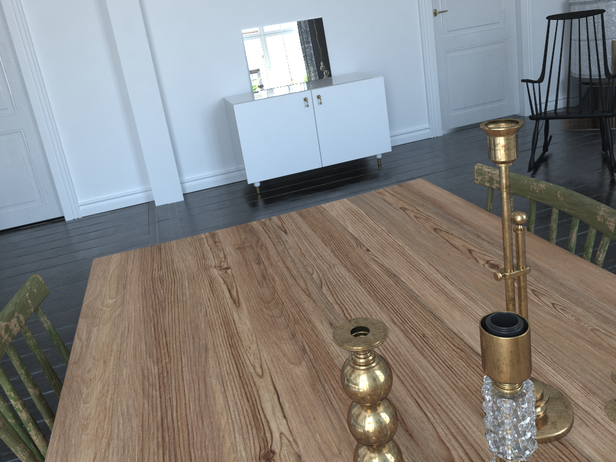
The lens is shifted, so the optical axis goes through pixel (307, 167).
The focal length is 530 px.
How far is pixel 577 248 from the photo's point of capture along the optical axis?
2569 millimetres

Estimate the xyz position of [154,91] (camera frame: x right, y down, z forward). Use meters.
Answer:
(-1.17, -0.58, 4.03)

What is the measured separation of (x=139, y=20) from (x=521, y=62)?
11.6 ft

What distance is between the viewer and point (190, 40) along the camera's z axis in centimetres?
421

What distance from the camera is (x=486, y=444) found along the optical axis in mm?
682

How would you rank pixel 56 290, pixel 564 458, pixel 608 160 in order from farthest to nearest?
pixel 608 160 > pixel 56 290 > pixel 564 458

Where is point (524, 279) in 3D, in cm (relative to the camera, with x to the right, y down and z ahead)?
(27, 14, 66)

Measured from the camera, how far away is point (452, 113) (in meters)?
5.11

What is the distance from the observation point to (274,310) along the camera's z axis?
1.07m

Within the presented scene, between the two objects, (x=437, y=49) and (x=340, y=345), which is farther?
(x=437, y=49)

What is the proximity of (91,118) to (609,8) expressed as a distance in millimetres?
4440

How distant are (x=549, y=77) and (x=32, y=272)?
3797 millimetres

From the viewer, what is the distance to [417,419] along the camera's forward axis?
2.43ft

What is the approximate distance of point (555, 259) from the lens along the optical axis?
109 cm

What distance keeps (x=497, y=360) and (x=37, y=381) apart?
2.30 m

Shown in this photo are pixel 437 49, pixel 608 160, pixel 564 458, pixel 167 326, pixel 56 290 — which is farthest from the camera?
pixel 437 49

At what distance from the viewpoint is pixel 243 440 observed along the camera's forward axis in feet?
2.46

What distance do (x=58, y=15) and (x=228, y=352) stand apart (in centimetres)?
370

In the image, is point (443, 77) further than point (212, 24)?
Yes

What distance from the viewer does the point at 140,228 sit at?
150 inches

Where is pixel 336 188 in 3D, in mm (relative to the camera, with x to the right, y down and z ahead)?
(216, 156, 3995)

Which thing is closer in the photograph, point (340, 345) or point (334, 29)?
point (340, 345)

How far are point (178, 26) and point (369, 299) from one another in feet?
11.7
